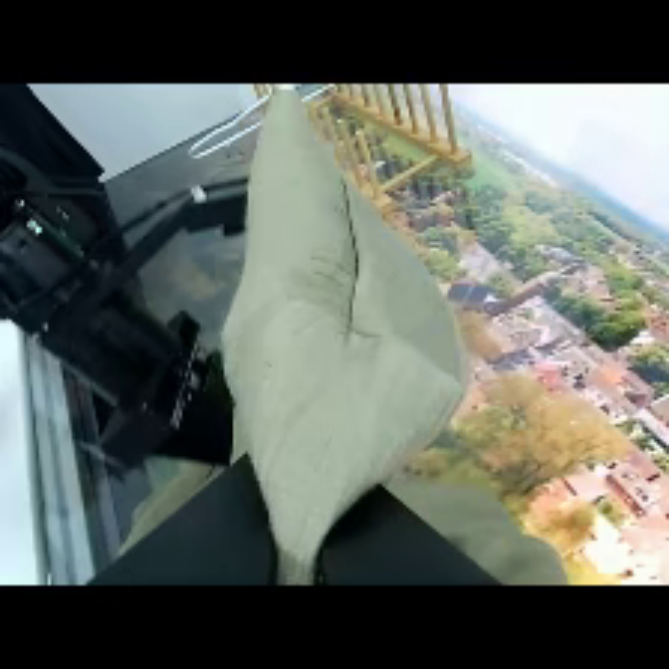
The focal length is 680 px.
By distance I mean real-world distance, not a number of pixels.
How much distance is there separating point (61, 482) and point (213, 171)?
54.3cm

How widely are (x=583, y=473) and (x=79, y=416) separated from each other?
19.16 inches

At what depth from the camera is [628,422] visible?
50.3 cm

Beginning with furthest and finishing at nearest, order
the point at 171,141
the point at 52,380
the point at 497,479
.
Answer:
the point at 171,141
the point at 52,380
the point at 497,479

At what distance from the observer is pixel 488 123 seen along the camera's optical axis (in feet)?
2.805

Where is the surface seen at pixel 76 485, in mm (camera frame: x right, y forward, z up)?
(-201, 645, -108)

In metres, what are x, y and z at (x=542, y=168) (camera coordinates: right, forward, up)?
(0.277, 0.755, 0.223)

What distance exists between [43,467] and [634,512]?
52.1 centimetres

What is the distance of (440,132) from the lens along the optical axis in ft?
2.865

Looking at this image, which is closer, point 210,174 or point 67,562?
point 67,562

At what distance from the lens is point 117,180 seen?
109.9 cm

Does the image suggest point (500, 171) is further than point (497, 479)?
Yes

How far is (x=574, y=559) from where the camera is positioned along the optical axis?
0.446 metres

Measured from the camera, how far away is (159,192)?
1021 millimetres

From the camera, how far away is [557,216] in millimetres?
692

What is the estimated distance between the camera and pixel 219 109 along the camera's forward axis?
1142 mm

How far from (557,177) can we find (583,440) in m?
0.351

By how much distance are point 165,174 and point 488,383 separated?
0.674 meters

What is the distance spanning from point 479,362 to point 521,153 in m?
0.323

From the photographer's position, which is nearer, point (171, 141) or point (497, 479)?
point (497, 479)

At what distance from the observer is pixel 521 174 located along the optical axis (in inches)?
29.98

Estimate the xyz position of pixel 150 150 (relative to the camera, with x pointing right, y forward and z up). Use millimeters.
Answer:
(-231, 1135, 365)

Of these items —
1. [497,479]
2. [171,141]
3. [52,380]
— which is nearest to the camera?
[497,479]
